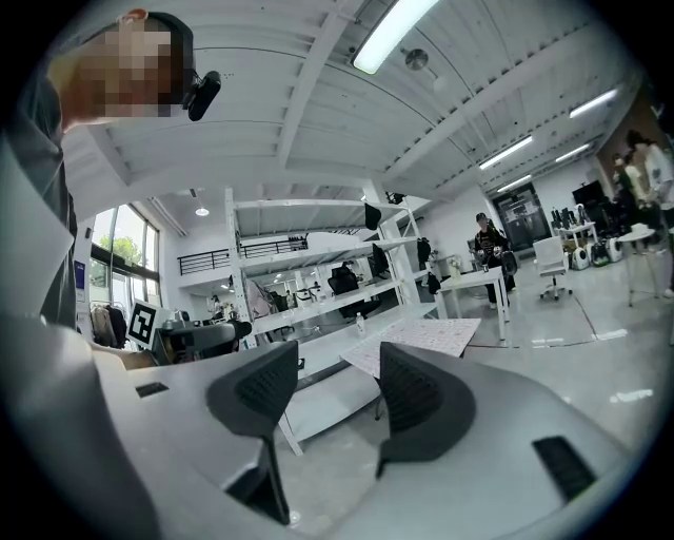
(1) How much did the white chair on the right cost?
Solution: I can't tell its price.
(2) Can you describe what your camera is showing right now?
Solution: A fisheye view past two dark gripper fingers shows a bright workshop with white shelving, tables, a white chair and several people.
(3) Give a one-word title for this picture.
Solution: Workshop
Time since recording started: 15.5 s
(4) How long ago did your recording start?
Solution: The recording started 15.5 seconds ago.
(5) Is pixel (424, 135) nearer the camera than the point at (432, 339), or is it the reverse?
Solution: Comparing pixel (424, 135) with the point at (432, 339), the nearer to the camera is the point at (432, 339).
